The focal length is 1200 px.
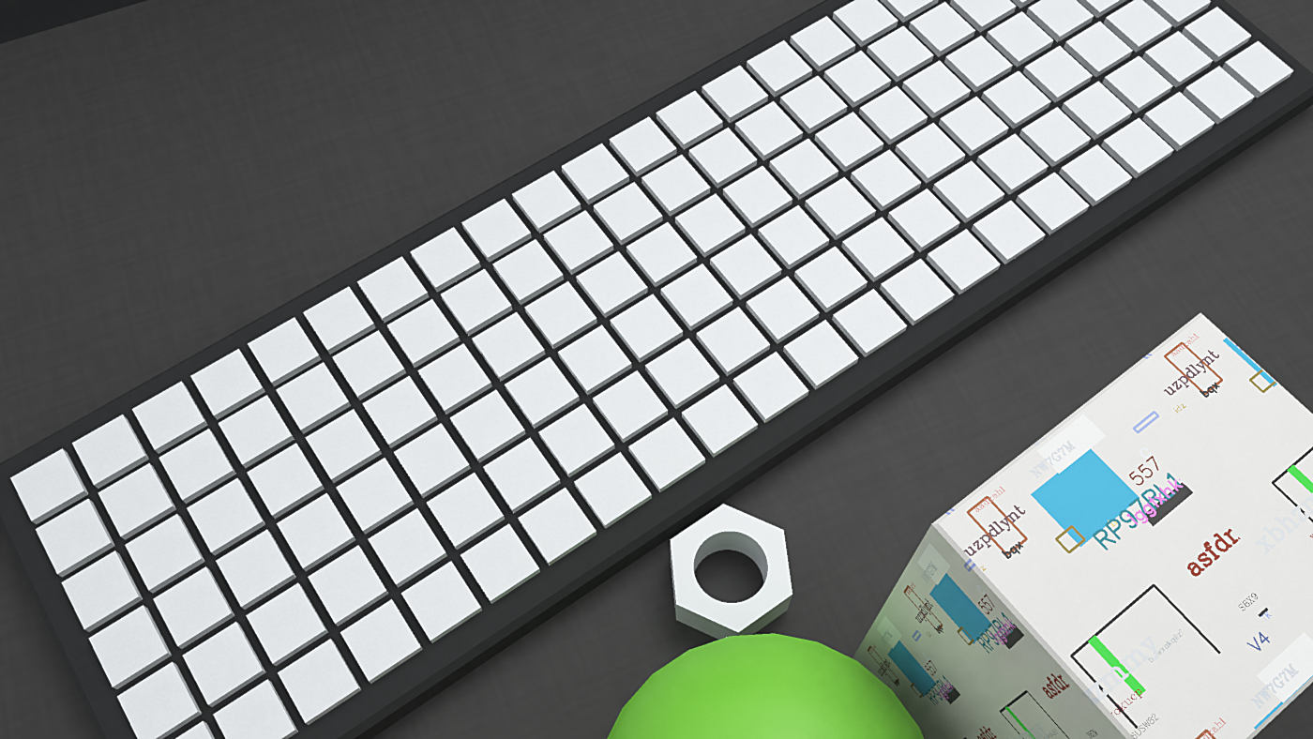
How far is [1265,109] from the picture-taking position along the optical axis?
1.333ft

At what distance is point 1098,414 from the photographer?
241 mm

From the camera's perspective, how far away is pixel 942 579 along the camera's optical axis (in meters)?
0.244

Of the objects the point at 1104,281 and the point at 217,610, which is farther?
the point at 1104,281

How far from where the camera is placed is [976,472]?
0.364 m

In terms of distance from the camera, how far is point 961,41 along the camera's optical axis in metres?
0.419

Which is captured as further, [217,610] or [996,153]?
[996,153]

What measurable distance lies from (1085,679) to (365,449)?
0.699ft

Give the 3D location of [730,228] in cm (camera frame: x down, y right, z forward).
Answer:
(-4.5, 2.3, 38.4)

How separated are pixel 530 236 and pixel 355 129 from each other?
0.087 m

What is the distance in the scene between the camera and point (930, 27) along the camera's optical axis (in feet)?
1.377

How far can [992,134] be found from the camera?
1.310 feet

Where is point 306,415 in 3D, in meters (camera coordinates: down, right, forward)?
(0.014, -0.104, 0.356)

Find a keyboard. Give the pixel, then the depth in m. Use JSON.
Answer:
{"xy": [603, 352], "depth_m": 0.365}

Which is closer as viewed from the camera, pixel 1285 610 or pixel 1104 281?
pixel 1285 610

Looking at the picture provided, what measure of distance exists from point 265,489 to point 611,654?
11.0cm

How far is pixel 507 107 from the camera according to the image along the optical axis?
0.428 m

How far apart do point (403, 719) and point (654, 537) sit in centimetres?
8.6
